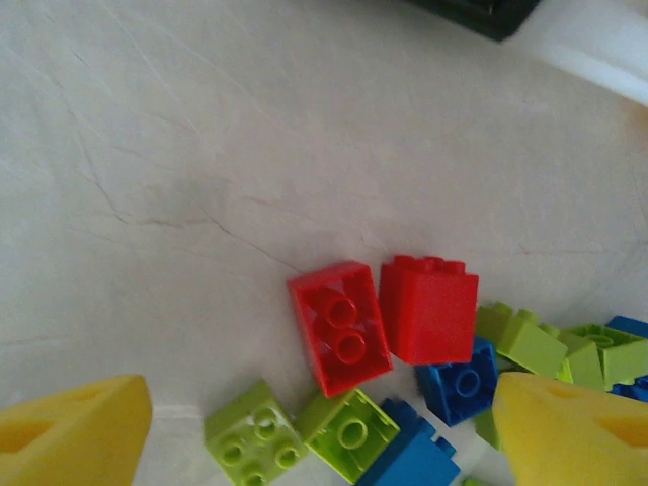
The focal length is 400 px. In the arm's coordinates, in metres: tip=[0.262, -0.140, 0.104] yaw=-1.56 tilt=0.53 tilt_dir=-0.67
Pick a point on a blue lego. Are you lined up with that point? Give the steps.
Blue lego: at (458, 390)
Where the gripper would land: (252, 316)
Offset right in the image ≈ 0.090 m
Offset up in the image ≈ -0.038 m
Image right, in the arm's axes = (cos(yaw), sin(yaw)) = (cos(-1.56), sin(-1.56)) = (0.011, -1.000)
Image up, in the arm's axes = (-sin(yaw), cos(yaw)) = (1.000, 0.011)
Move = offset right × image right + offset up × image up = 0.090 × (0.011, -1.000) + (-0.038) × (1.000, 0.011) = (-0.037, -0.090) m
Goal = tip + move = (0.262, -0.140) + (-0.037, -0.090) = (0.225, -0.230) m
Length of the move = √((-0.037)² + (-0.090)²) = 0.097 m
Lined up (within 0.02 m)? 0.097 ≥ 0.02, so no
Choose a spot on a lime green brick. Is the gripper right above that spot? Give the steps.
Lime green brick: at (345, 427)
Where the gripper would land: (252, 316)
Offset right in the image ≈ 0.037 m
Offset up in the image ≈ -0.051 m
Image right, in the arm's axes = (cos(yaw), sin(yaw)) = (cos(-1.56), sin(-1.56)) = (0.011, -1.000)
Image up, in the arm's axes = (-sin(yaw), cos(yaw)) = (1.000, 0.011)
Move = offset right × image right + offset up × image up = 0.037 × (0.011, -1.000) + (-0.051) × (1.000, 0.011) = (-0.051, -0.038) m
Goal = tip + move = (0.262, -0.140) + (-0.051, -0.038) = (0.211, -0.178) m
Length of the move = √((-0.051)² + (-0.038)²) = 0.064 m
Lined up (within 0.02 m)? 0.064 ≥ 0.02, so no
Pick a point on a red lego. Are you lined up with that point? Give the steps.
Red lego: at (334, 299)
Where the gripper would land: (252, 316)
Offset right in the image ≈ 0.028 m
Offset up in the image ≈ 0.010 m
Image right, in the arm's axes = (cos(yaw), sin(yaw)) = (cos(-1.56), sin(-1.56)) = (0.011, -1.000)
Image up, in the arm's axes = (-sin(yaw), cos(yaw)) = (1.000, 0.011)
Move = offset right × image right + offset up × image up = 0.028 × (0.011, -1.000) + 0.010 × (1.000, 0.011) = (0.010, -0.028) m
Goal = tip + move = (0.262, -0.140) + (0.010, -0.028) = (0.272, -0.168) m
Length of the move = √(0.010² + (-0.028)²) = 0.030 m
Lined up (within 0.02 m)? 0.030 ≥ 0.02, so no
